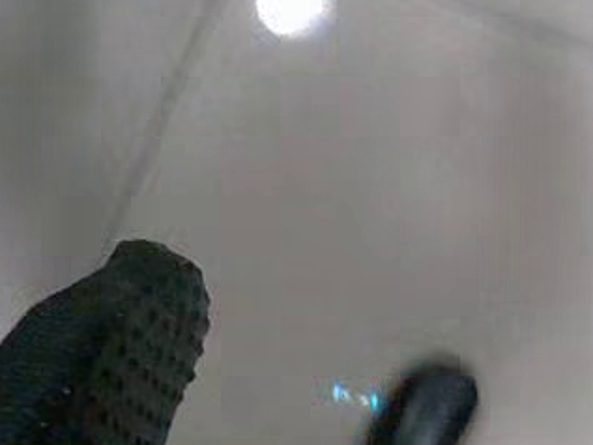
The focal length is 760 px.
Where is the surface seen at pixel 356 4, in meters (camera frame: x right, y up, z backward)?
(0.053, 0.192, -0.660)

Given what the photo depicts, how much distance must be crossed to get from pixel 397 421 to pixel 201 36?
37.6 centimetres

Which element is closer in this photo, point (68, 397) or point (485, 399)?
point (68, 397)

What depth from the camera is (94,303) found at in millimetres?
84

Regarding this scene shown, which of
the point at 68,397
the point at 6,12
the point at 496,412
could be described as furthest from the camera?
the point at 6,12

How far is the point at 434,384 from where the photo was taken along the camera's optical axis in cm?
58.6

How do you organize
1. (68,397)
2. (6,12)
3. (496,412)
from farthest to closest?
1. (6,12)
2. (496,412)
3. (68,397)

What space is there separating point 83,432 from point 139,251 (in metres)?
0.031

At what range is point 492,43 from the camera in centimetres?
63.3

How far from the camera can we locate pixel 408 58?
0.645 m

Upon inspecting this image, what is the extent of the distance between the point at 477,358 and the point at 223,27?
14.35 inches

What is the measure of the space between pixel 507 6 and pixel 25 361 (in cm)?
63.0

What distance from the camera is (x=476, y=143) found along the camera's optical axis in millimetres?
626

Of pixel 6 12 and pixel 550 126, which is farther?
pixel 6 12

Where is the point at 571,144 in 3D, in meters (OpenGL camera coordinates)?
(0.232, 0.066, -0.612)

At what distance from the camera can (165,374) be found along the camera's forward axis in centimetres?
9.0

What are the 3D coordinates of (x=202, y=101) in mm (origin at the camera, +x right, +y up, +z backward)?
(-81, 107, -679)

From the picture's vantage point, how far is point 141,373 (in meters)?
0.084

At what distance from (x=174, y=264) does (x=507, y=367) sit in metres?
0.546

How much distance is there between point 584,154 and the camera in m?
0.609

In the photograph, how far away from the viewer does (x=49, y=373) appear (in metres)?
0.072

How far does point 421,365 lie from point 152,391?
54.5 centimetres
